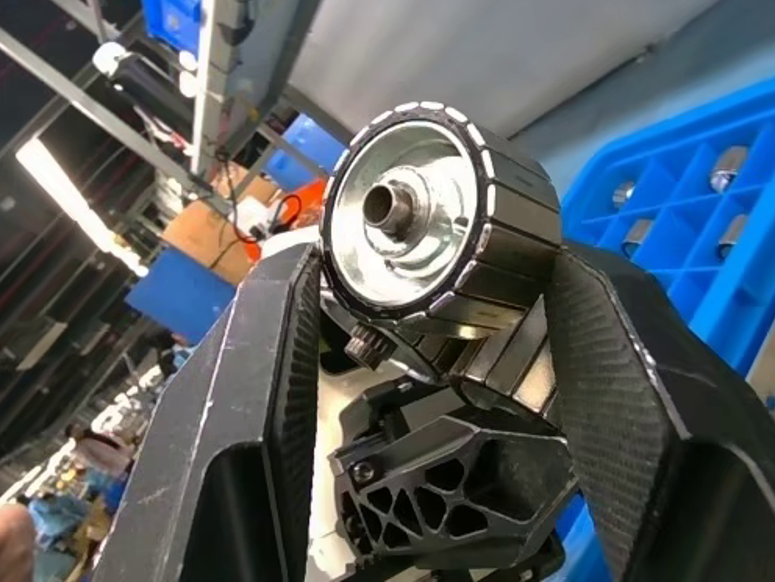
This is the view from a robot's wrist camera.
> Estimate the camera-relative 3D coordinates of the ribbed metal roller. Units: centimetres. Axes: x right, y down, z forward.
(1.3, 0.3, 9.9)
